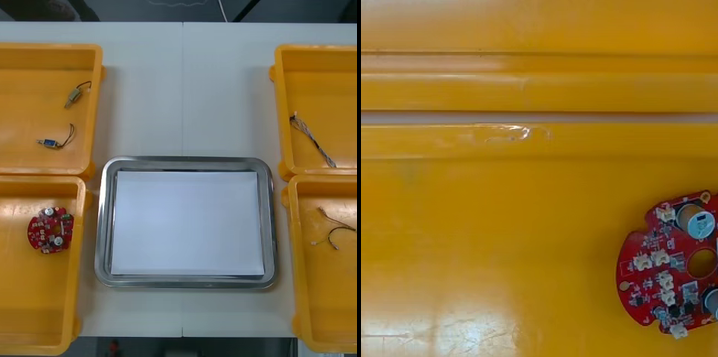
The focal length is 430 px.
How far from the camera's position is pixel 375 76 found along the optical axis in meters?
0.171

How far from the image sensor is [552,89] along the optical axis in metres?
0.171

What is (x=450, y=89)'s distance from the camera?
0.563ft

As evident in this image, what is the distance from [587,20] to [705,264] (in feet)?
0.514

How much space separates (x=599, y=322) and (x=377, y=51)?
0.675 feet

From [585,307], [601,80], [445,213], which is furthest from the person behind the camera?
[585,307]

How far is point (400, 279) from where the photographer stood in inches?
10.36

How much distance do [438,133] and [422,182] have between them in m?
0.079

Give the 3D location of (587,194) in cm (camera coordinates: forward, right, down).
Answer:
(24.9, 2.7, 1.0)

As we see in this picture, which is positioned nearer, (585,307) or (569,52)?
(569,52)

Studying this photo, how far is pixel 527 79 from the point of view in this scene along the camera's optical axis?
171 mm

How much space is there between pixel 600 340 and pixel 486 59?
18.8 centimetres

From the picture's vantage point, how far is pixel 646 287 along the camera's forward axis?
0.836 ft

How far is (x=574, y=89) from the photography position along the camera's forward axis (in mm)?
171

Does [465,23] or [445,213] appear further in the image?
[445,213]

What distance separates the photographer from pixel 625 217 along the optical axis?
0.834ft

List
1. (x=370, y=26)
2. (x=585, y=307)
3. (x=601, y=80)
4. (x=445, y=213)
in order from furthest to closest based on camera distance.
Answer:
(x=585, y=307)
(x=445, y=213)
(x=370, y=26)
(x=601, y=80)

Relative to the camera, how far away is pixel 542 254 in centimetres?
26.0

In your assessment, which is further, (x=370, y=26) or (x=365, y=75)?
(x=370, y=26)

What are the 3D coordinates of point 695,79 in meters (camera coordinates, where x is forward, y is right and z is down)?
(0.170, 0.060, -0.038)

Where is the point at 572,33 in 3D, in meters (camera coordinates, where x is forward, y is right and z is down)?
(0.224, 0.017, -0.073)

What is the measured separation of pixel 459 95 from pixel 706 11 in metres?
0.135
